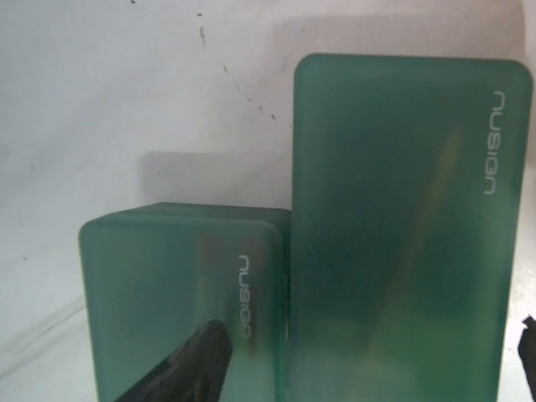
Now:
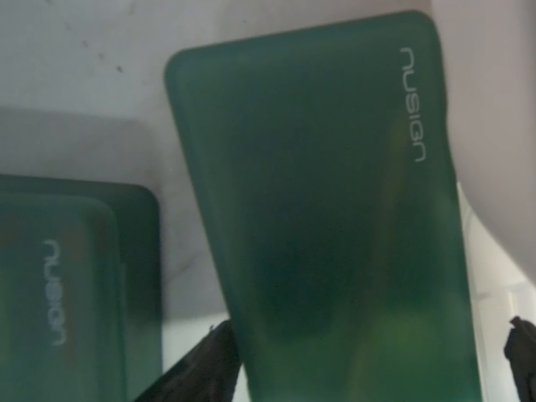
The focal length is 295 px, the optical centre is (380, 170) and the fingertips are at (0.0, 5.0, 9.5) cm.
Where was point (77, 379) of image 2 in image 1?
[258, 369]
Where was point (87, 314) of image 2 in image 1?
[267, 315]
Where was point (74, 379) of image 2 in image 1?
[256, 369]
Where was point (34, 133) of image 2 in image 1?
[214, 171]
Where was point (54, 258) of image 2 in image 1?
[246, 269]
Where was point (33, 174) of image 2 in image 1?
[214, 202]
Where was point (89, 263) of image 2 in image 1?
[269, 273]
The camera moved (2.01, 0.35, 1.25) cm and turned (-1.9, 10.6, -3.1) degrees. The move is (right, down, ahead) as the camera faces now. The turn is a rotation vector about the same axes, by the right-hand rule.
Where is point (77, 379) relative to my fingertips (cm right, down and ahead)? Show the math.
Match in image 1: (258, 369)
Lens distortion: small
With the camera's turn undone = (258, 369) rotated by (1.9, -10.6, 3.1) degrees = (180, 366)
Shift in x = 180 - 77 = 103 px
Pixels from centre = 180 - 380 = -200 px
Depth = (focal length × move right - pixels from centre × move ahead) / shift = (295 × 2.01 - (-200) × 1.25) / 103 = (592.95 - (-250)) / 103 = 842.95 / 103 = 8.2 cm
Right of the camera ≈ -8.4 cm
Down from the camera ≈ 5.5 cm
Offset = (right, down, depth) - fingertips = (-8.4, 5.5, 8.2) - (0.0, 5.0, 9.5) = (-8.4, 0.5, -1.3) cm
Between the fingers? no
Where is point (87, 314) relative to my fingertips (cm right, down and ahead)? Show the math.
Match in image 1: (267, 315)
Lens distortion: small
With the camera's turn undone = (267, 315) rotated by (1.9, -10.6, 3.1) degrees = (193, 308)
Shift in x = 193 - 87 = 106 px
Pixels from centre = 193 - 380 = -187 px
Depth = (focal length × move right - pixels from centre × move ahead) / shift = (295 × 2.01 - (-187) × 1.25) / 106 = (592.95 - (-233.75)) / 106 = 826.7 / 106 = 7.8 cm
Right of the camera ≈ -7.8 cm
Down from the camera ≈ 3.6 cm
Offset = (right, down, depth) - fingertips = (-7.8, 3.6, 7.8) - (0.0, 5.0, 9.5) = (-7.8, -1.4, -1.7) cm
Between the fingers? no
